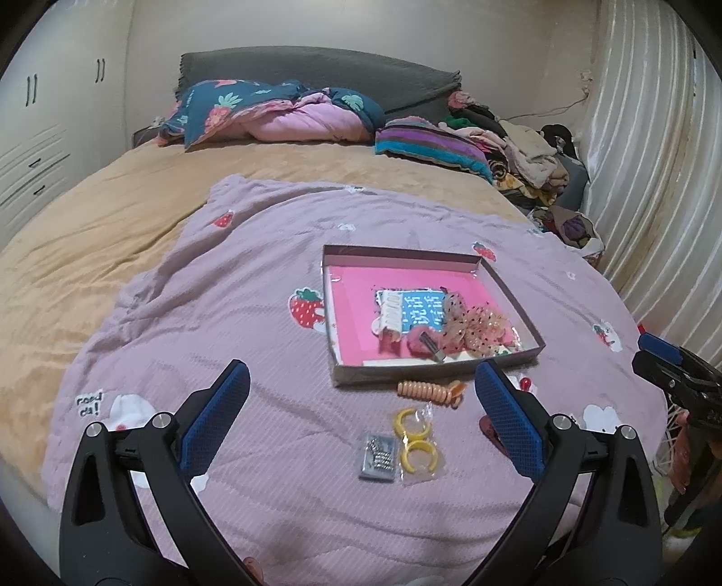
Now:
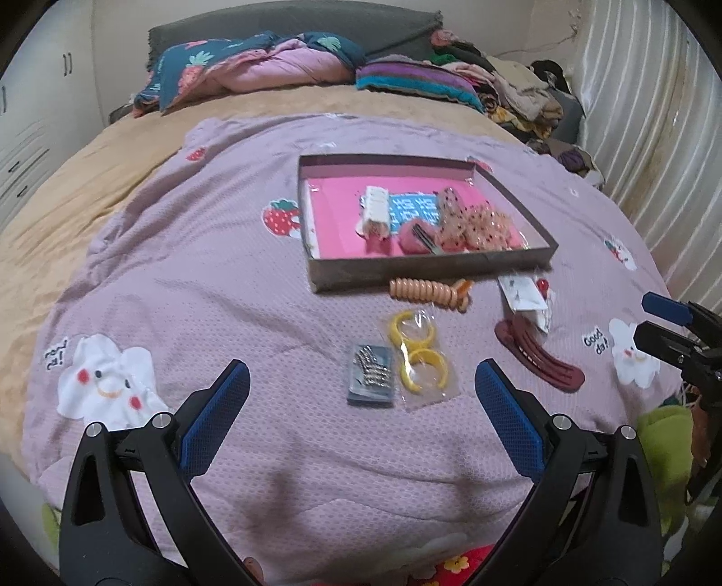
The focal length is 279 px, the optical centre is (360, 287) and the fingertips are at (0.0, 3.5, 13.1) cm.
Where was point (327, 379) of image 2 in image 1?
[344, 459]
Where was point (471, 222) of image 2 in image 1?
[471, 325]
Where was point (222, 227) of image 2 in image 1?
[252, 311]
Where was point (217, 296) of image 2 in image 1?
[253, 383]
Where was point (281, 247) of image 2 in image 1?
[306, 340]
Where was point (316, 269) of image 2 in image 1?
[338, 371]
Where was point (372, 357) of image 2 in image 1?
[380, 445]
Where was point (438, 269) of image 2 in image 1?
[438, 371]
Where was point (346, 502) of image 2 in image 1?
[354, 549]
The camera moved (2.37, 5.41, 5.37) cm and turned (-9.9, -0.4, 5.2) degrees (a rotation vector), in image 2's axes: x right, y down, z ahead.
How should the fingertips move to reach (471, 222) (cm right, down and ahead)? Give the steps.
In image 1: (471, 325)
Lens distortion: too large to triangulate
Estimated depth ≈ 31.4 cm
Right of the camera ≈ 13.6 cm
Down from the camera ≈ -8.0 cm
Offset = (right, down, depth) - fingertips = (13.6, -8.0, 31.4) - (0.0, 3.5, 13.1) = (13.6, -11.5, 18.3) cm
Between the fingers? no
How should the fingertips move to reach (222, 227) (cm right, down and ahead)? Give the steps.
In image 1: (252, 311)
Lens distortion: too large to triangulate
Estimated depth ≈ 29.4 cm
Right of the camera ≈ -16.3 cm
Down from the camera ≈ -7.0 cm
Offset = (right, down, depth) - fingertips = (-16.3, -7.0, 29.4) - (0.0, 3.5, 13.1) = (-16.3, -10.5, 16.3) cm
Between the fingers? no
